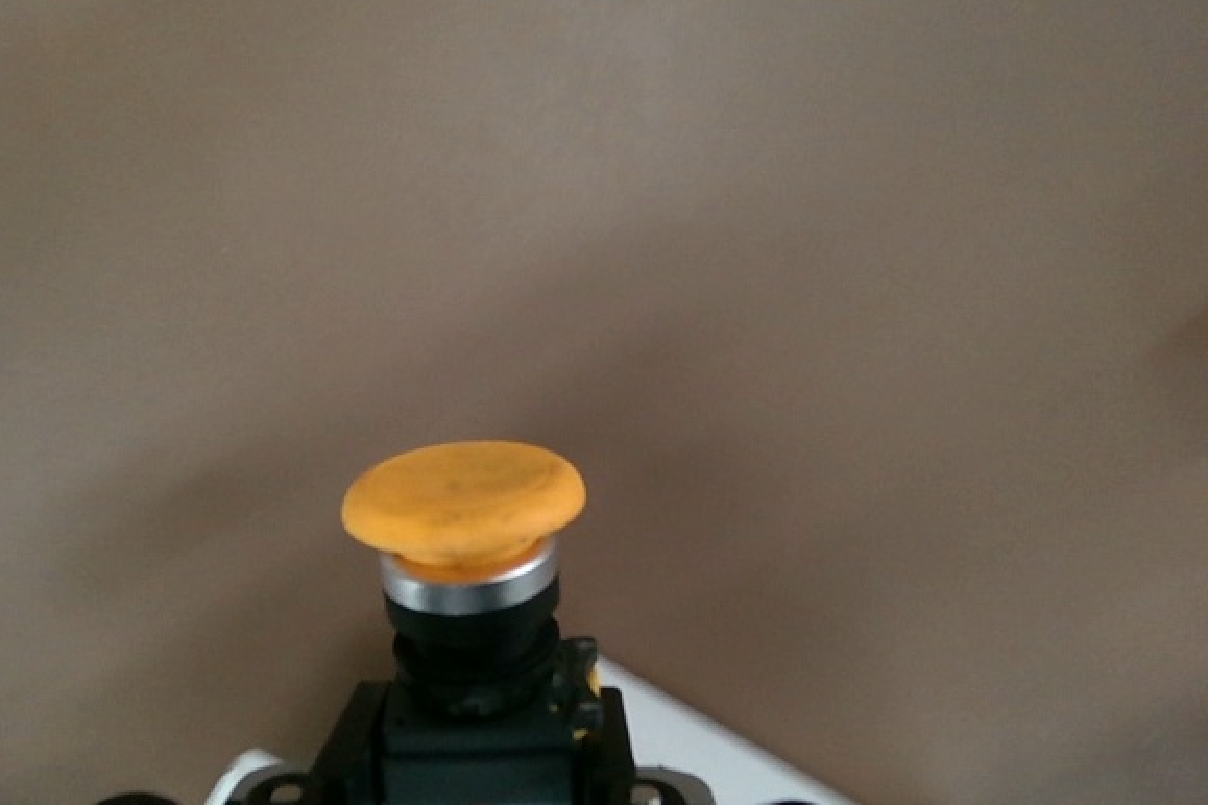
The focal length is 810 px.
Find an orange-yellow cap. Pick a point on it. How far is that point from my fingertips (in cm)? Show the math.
Where the fingertips would meet: pixel (492, 735), depth ≈ 16.4 cm
Orange-yellow cap: pixel (464, 509), depth ≈ 12.9 cm
Forward = object depth − fingertip depth = 12.9 − 16.4 = -3.5 cm
Right of the fingertips ≈ -0.2 cm
Down from the fingertips ≈ -4.9 cm
Total distance = √(forward² + right² + down²) = √((-3.5)² + (-0.2)² + (-4.9)²) = 6.0 cm
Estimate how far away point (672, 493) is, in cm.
50.8
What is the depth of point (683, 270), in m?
0.465
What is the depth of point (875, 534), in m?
0.511
